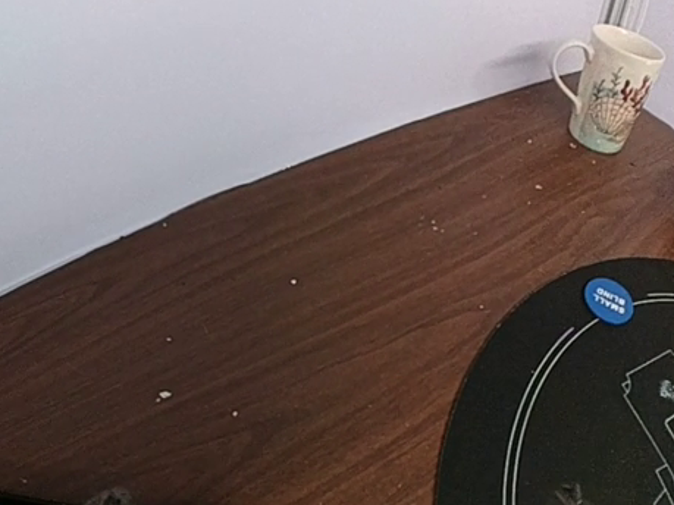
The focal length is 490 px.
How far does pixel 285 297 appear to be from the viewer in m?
0.394

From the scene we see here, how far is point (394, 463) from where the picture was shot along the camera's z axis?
0.302 metres

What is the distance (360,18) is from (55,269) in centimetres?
37.9

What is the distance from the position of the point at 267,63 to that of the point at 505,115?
0.318m

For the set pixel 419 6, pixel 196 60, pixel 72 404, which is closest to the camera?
pixel 72 404

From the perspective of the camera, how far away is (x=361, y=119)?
532 millimetres

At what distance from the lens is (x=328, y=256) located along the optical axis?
423 millimetres

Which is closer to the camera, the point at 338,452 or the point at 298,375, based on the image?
the point at 338,452

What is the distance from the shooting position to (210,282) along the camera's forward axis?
403 millimetres

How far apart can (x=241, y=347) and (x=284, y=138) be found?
22.9cm

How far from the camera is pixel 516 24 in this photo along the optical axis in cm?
57.0

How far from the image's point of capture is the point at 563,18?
60.9cm

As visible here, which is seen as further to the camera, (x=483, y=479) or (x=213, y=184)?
(x=213, y=184)

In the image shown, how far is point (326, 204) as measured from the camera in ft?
1.533

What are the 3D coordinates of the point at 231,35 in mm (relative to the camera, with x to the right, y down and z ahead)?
(-91, -187, 393)

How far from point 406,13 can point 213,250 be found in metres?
0.310

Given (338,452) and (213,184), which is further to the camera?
(213,184)

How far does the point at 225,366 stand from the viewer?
350 millimetres

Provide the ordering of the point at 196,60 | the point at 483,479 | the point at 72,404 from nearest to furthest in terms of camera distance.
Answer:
the point at 483,479, the point at 72,404, the point at 196,60

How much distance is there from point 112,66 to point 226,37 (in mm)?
101

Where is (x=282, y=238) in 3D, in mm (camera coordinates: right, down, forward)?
(-48, -12, 437)

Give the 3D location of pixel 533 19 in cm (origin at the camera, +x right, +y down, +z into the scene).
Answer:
(26.3, -31.4, 58.0)
